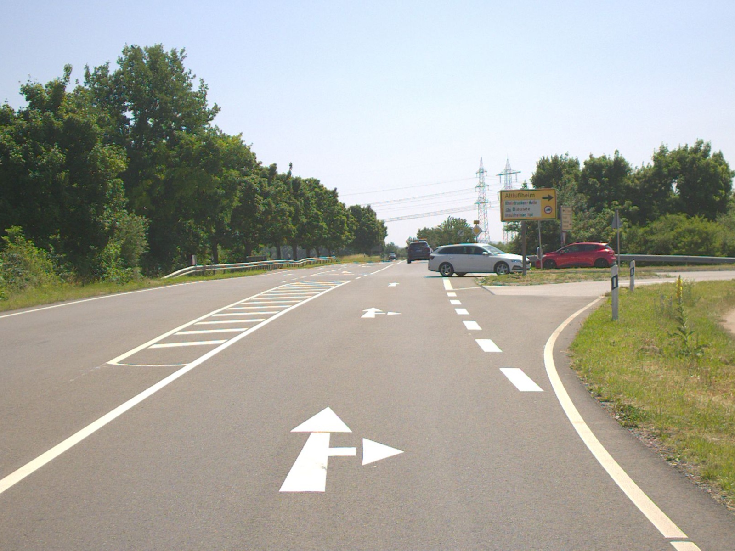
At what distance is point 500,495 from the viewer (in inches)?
377

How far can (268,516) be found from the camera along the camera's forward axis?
8767 millimetres

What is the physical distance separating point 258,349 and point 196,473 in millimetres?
11733

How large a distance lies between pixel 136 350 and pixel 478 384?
6537 millimetres

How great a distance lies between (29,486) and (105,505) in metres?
0.93

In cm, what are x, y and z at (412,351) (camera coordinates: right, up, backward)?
(63, -106, -2208)

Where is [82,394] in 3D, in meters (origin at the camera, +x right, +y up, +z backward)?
(-2.80, -1.16, -15.53)

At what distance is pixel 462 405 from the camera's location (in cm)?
1464

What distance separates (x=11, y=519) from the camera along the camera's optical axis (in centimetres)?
858

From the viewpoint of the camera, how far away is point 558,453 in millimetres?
11504

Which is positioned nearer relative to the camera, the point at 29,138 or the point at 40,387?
the point at 40,387

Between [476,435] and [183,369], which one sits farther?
[183,369]

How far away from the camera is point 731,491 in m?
9.99

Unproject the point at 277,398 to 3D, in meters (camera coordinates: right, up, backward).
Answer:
(-0.88, -1.18, -15.29)

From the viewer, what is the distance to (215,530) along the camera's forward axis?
331 inches

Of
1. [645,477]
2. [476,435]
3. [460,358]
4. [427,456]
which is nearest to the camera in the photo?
[645,477]

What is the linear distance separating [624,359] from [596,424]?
7.36 m

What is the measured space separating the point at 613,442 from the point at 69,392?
5983 mm

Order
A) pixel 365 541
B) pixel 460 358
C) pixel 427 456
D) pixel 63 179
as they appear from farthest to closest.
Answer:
1. pixel 63 179
2. pixel 460 358
3. pixel 427 456
4. pixel 365 541

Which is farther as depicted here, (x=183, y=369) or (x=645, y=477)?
(x=183, y=369)

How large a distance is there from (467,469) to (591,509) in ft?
5.26

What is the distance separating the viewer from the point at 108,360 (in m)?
19.7

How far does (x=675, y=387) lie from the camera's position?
16.9 m
